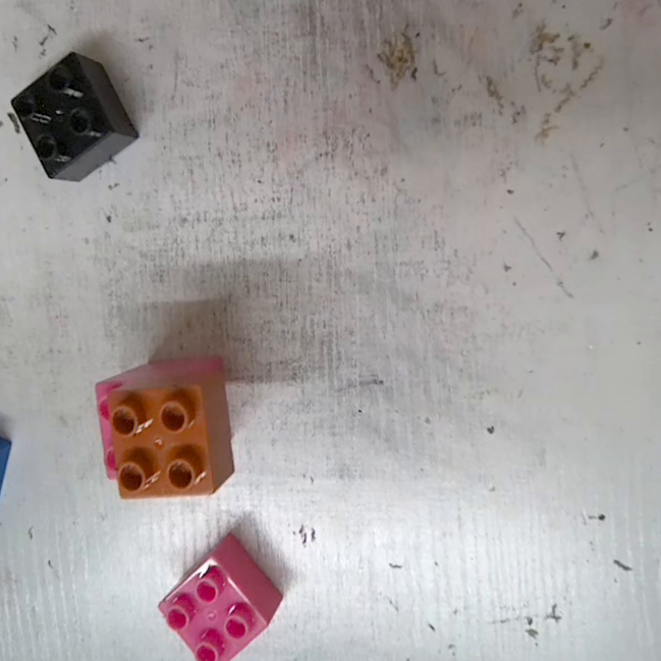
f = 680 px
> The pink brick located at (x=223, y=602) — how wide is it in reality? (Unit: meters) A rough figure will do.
0.04
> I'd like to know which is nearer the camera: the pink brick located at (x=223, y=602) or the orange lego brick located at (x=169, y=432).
orange lego brick
